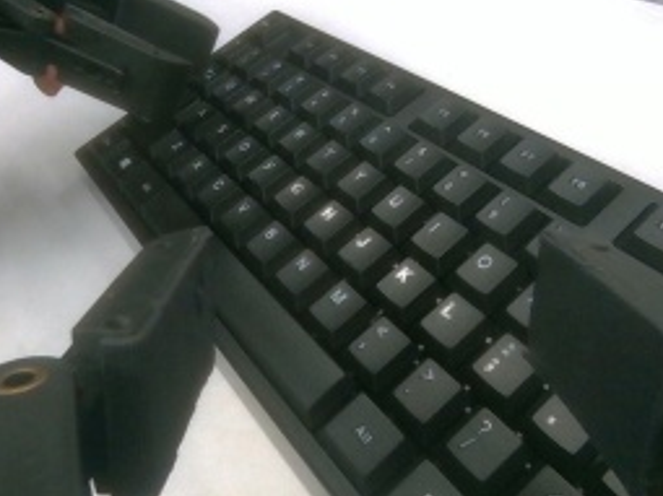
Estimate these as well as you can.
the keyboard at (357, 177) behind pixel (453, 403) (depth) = 2in
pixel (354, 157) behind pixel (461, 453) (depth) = 3in
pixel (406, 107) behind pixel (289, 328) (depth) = 2in
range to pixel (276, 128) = 9in
